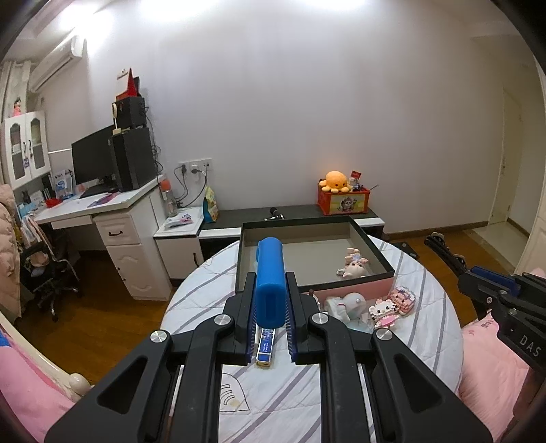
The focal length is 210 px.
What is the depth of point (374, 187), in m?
1.50
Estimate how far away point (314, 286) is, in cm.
31.0
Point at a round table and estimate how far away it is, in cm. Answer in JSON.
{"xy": [301, 396], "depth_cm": 19.7}
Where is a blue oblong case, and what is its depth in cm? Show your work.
Pixel: (270, 278)
Edges: (256, 282), (285, 283)
Apparent size = √((285 − 256)² + (283 − 282)²) = 29 px
Physical size ≈ 1.3 cm
Depth = focal length × physical size / apparent size = 210 × 1.3 / 29 = 9.4 cm
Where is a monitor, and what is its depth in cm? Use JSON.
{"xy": [93, 160], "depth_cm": 109.7}
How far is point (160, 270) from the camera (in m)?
1.21
